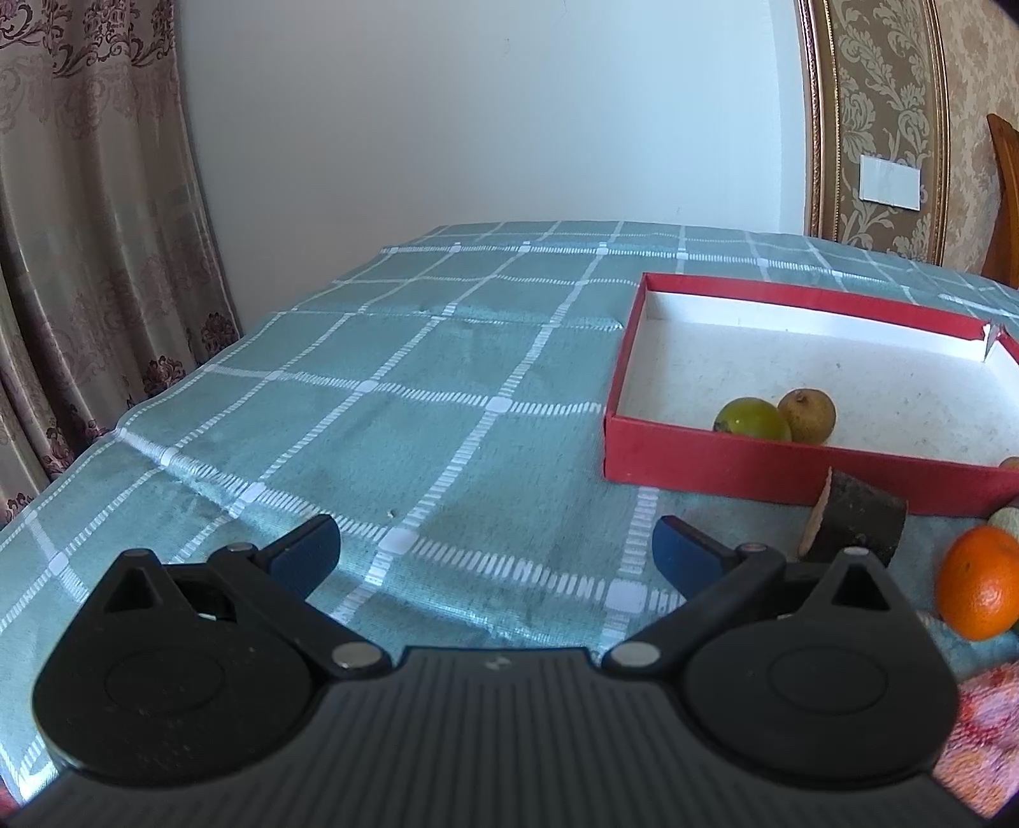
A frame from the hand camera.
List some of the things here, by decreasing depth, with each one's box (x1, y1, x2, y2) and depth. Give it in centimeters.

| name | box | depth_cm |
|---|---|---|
| red and white box | [604, 274, 1019, 517] | 31.8 |
| brown round fruit | [778, 389, 836, 445] | 18.1 |
| green lime | [713, 397, 792, 441] | 17.0 |
| dark brown cylindrical chunk | [797, 469, 908, 566] | 12.5 |

